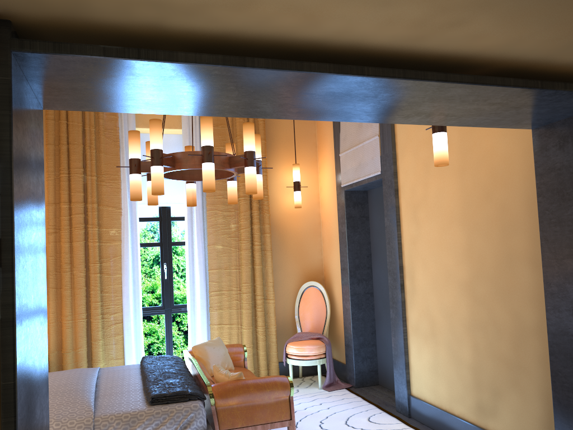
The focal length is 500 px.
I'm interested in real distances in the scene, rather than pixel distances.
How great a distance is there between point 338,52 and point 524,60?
0.77 m

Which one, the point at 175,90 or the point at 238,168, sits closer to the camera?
the point at 175,90

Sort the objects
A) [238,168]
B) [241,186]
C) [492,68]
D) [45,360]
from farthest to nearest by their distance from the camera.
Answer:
[241,186] > [238,168] > [492,68] > [45,360]

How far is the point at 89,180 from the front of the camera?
5269mm

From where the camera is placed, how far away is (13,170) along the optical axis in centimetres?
141

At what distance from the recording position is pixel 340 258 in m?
5.65

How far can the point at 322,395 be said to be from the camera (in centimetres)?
516

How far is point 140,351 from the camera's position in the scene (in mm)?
5414

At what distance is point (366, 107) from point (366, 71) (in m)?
0.39

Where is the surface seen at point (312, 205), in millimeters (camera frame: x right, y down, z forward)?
(328, -248, 6249)

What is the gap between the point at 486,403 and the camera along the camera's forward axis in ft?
11.4

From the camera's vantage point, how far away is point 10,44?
1420mm

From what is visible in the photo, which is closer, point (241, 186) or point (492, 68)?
point (492, 68)

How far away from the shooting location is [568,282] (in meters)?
2.53

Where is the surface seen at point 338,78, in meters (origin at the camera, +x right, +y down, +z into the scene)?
(0.19, -0.53, 1.77)

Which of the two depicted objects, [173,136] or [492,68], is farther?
[173,136]

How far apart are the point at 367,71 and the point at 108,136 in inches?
168

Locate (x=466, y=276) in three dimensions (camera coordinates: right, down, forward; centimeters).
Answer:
(132, 38, 363)

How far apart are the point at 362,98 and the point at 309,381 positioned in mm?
4380

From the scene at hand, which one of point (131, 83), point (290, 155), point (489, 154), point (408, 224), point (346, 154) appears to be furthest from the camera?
point (290, 155)

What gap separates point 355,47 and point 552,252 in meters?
1.65

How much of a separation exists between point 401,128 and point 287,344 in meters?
2.66

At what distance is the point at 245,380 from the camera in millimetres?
3506
